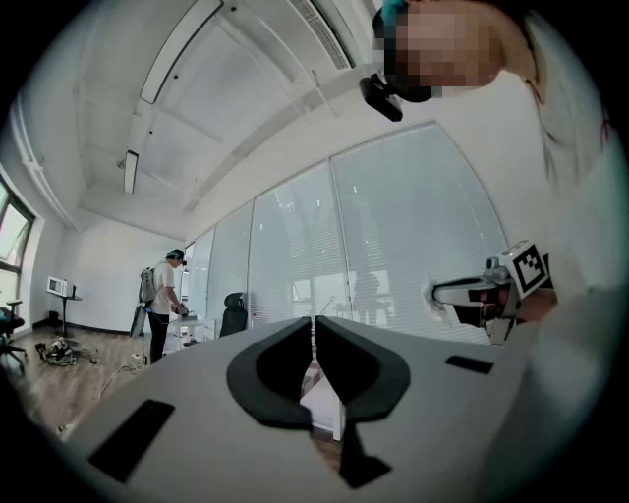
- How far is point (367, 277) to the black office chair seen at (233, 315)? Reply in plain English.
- Best guess: 1.35 metres.
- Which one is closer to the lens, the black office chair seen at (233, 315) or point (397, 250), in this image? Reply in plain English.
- Point (397, 250) is nearer the lens.
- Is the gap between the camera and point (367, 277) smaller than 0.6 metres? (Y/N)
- N
